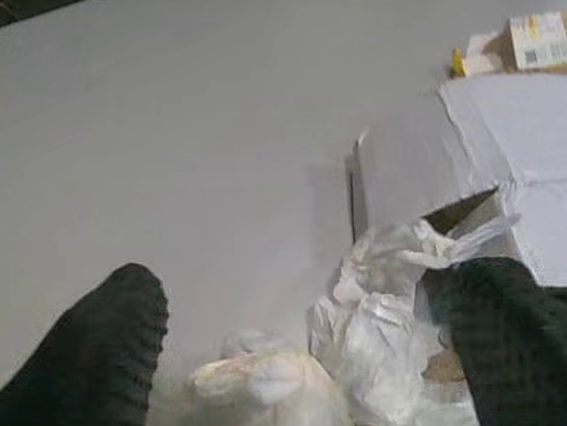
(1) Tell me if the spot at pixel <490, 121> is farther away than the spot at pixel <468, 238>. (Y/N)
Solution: Y.
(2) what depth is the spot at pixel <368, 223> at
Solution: 0.245 metres.
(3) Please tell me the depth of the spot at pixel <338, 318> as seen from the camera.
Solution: 0.205 metres.
